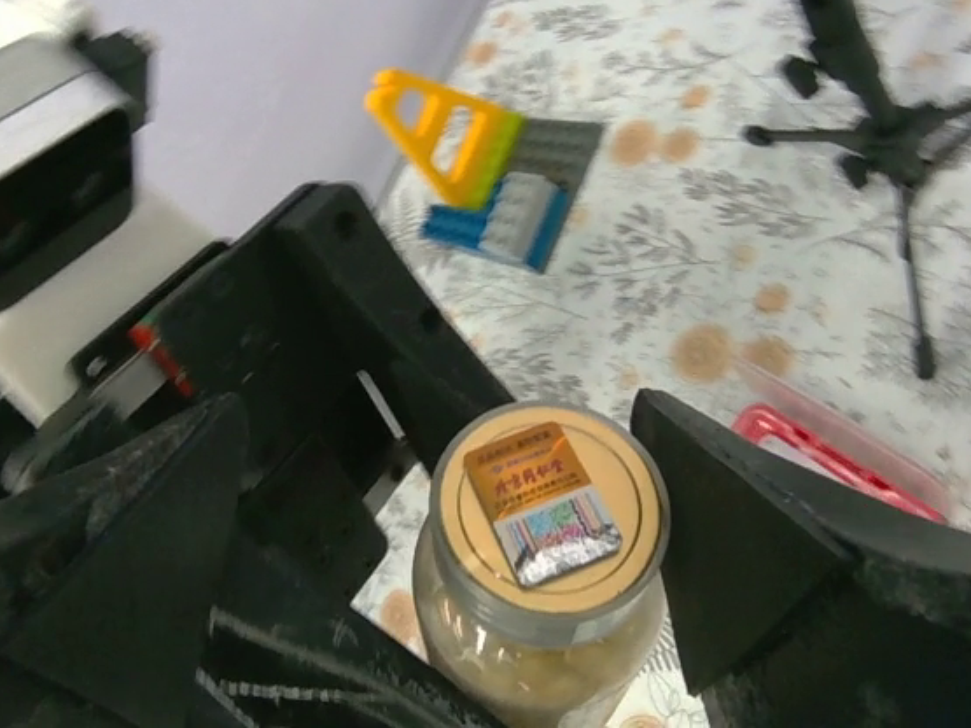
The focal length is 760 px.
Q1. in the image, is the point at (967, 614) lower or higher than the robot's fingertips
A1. lower

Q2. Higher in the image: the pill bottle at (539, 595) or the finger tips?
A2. the finger tips

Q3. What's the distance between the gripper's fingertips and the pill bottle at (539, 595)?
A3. approx 44 mm

